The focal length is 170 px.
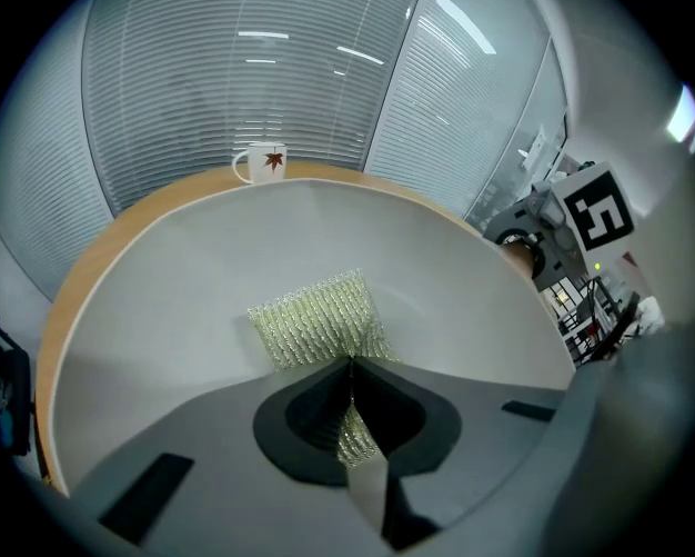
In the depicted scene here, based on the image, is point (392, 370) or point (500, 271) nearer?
point (392, 370)

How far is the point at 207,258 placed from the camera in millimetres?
94

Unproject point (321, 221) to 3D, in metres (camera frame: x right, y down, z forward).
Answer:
(-0.025, -0.055, 0.155)

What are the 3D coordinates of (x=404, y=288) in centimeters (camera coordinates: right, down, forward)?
(6.2, 1.1, 17.5)

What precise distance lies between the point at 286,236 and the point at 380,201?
0.096 m

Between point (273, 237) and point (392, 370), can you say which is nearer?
point (392, 370)

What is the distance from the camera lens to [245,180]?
267 millimetres

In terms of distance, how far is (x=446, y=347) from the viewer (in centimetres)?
14.7

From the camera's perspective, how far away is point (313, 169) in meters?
0.492

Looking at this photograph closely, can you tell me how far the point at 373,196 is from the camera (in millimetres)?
153

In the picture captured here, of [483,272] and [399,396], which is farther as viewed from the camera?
[483,272]

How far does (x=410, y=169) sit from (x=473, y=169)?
60.5 cm

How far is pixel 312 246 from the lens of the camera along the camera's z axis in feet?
0.519

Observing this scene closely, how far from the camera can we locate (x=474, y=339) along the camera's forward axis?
0.139m

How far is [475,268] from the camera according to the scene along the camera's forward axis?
147 mm

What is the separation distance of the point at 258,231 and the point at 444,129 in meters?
1.044

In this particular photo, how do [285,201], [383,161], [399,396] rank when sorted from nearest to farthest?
[399,396] < [285,201] < [383,161]

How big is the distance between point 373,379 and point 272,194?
0.144 meters

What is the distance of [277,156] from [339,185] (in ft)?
0.675

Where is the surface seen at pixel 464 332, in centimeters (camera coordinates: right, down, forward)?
(11.9, 5.6, 14.6)

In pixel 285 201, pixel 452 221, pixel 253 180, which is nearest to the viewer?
pixel 285 201

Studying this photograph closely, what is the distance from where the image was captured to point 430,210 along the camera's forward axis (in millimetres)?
155

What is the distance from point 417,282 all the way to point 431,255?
0.033m
